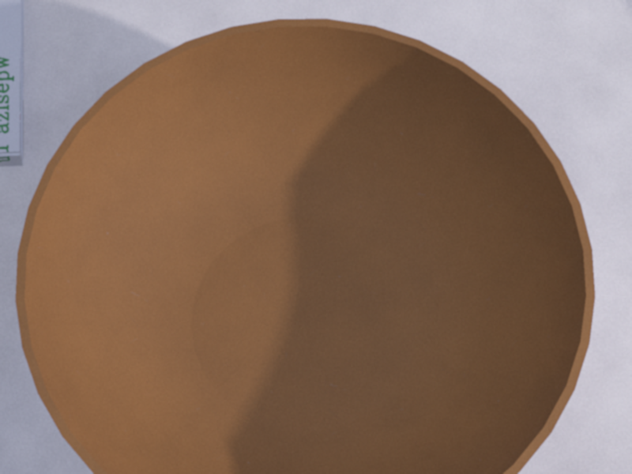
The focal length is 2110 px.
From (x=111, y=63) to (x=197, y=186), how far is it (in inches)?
2.50

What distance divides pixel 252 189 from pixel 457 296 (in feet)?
0.267

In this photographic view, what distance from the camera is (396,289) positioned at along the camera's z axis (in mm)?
728

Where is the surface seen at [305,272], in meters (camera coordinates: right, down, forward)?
(-0.004, 0.012, 0.730)

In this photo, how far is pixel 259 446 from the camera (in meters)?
0.705

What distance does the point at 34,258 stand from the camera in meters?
0.687

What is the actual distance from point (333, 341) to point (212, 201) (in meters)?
0.066

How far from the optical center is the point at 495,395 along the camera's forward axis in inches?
27.48

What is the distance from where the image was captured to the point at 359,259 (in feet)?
2.400

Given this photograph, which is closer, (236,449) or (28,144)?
(236,449)

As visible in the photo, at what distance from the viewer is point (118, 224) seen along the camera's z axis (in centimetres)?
72.0

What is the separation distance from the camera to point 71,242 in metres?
0.705

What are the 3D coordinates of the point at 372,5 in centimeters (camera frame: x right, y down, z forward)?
(2.1, -8.5, 77.4)

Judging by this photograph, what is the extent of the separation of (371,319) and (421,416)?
0.039 metres

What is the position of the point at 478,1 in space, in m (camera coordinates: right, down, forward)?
(0.060, -0.087, 0.775)

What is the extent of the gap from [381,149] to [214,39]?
71 mm

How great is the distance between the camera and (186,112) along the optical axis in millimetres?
726

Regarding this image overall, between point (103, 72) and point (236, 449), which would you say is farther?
point (103, 72)

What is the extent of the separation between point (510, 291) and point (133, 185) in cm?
13.4

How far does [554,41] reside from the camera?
30.28 inches
